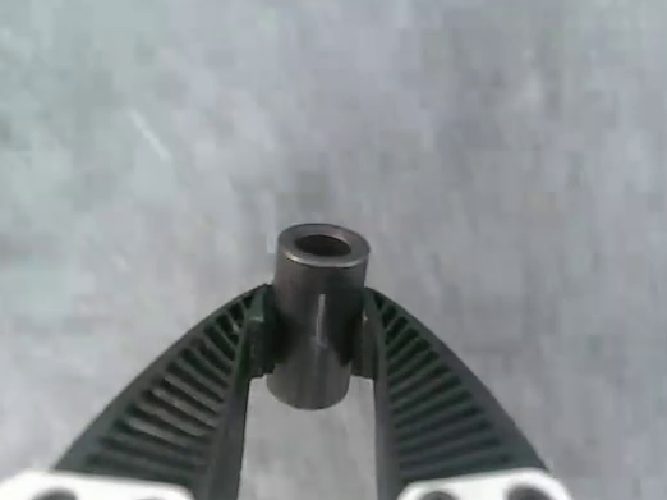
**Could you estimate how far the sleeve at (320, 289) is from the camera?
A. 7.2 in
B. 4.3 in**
B

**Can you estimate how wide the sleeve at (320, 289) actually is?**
0.7 in

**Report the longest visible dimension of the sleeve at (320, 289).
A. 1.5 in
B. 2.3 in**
A

